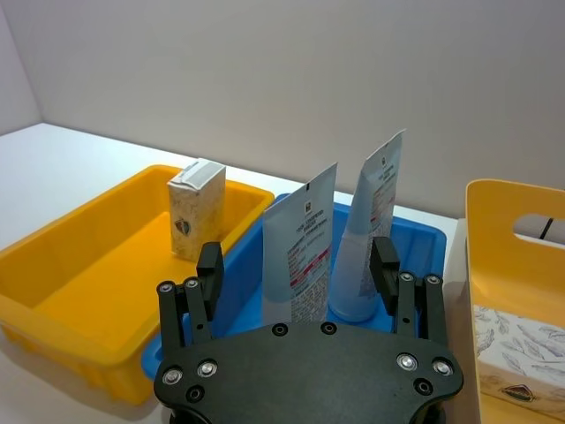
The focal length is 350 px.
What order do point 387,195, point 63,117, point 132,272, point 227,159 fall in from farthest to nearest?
point 63,117
point 227,159
point 132,272
point 387,195

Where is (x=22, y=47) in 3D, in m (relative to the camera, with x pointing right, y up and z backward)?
(-0.502, 0.314, -0.660)

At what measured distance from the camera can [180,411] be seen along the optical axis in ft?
0.32

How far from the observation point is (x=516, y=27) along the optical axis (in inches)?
14.46

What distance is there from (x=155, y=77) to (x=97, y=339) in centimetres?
43.7

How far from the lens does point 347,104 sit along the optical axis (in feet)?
1.57

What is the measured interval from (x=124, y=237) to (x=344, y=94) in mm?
338

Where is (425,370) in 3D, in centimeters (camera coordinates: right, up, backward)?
(4.2, -4.7, -10.2)

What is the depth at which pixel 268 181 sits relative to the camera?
567 millimetres

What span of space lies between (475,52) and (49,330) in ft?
1.60

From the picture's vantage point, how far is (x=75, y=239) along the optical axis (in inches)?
13.84

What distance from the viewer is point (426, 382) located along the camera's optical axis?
0.10 m

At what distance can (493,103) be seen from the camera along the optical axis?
410 millimetres

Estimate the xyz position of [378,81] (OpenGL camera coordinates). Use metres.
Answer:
(0.122, 0.167, -0.448)

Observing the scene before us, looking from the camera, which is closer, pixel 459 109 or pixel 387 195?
pixel 387 195

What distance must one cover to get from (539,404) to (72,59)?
80.7 centimetres

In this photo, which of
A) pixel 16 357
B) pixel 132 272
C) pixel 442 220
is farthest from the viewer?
pixel 442 220

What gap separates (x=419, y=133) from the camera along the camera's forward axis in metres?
0.46

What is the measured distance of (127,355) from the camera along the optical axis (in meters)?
0.21

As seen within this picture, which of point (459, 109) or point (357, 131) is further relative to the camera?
point (357, 131)

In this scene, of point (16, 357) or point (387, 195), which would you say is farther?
point (16, 357)

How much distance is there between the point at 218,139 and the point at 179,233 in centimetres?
27.2

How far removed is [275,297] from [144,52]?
20.87 inches
